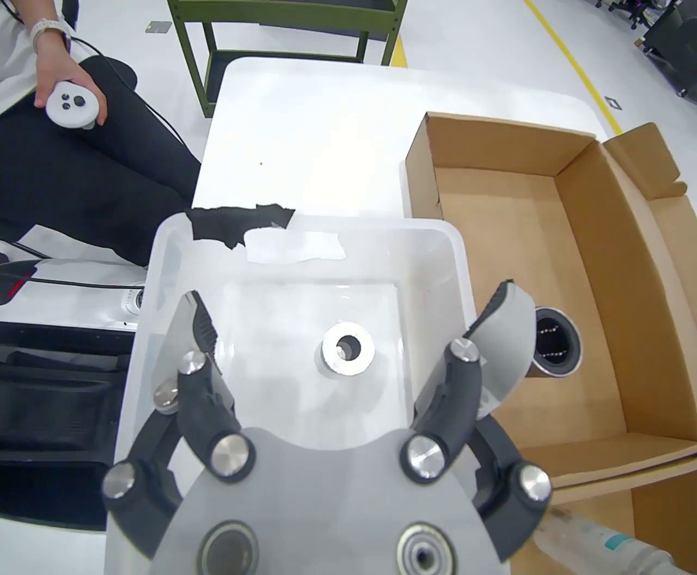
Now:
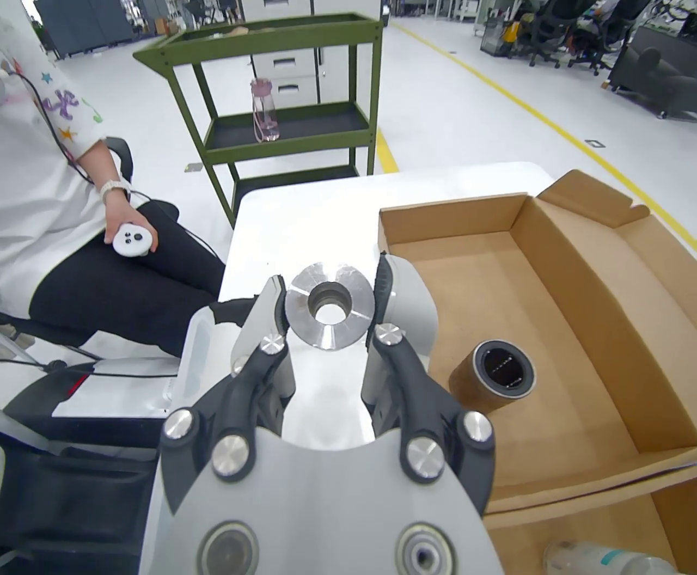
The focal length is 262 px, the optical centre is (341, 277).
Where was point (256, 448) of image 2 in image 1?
on the gripper
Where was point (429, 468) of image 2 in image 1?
on the gripper
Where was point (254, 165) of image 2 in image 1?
[236, 33]
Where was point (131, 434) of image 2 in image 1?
[86, 343]
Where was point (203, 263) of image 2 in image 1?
[167, 150]
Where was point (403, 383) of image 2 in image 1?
on the gripper
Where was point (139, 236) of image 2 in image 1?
[81, 101]
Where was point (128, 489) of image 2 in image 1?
[87, 399]
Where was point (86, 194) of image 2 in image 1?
[13, 37]
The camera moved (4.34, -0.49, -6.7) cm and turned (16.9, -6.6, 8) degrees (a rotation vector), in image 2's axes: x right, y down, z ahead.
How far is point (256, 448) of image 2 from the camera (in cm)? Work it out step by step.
Same point in image 1: it moves with the camera, so can't triangulate
Depth by eye ≈ 5.9 cm
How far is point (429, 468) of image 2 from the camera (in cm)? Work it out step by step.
Same point in image 1: it moves with the camera, so can't triangulate
Depth by eye ≈ 5.4 cm
